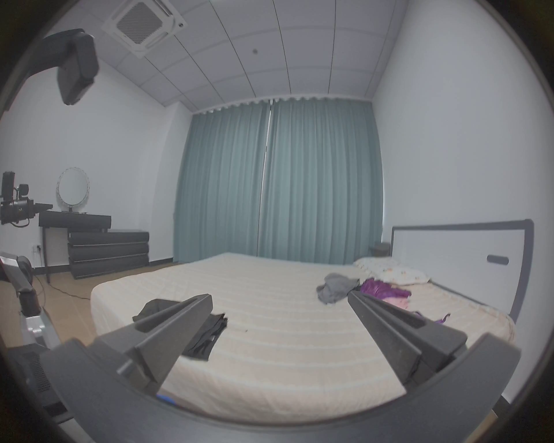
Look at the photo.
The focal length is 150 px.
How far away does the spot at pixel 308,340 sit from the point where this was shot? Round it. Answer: I'd say 0.42 metres.
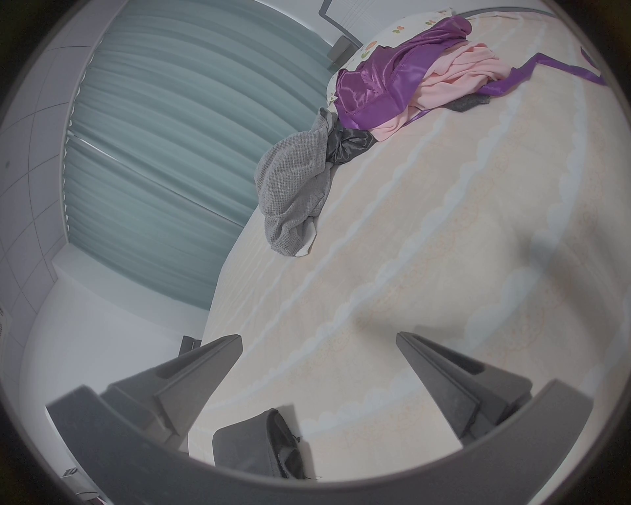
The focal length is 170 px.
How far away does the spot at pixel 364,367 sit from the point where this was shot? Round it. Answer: I'd say 0.11 metres.
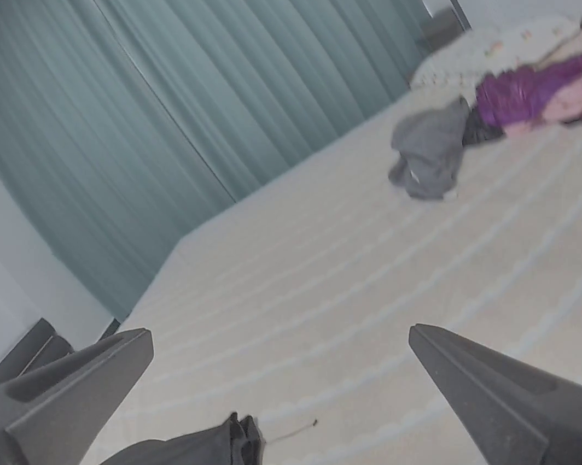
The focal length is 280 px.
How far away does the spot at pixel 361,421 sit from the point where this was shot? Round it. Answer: I'd say 0.28 metres.
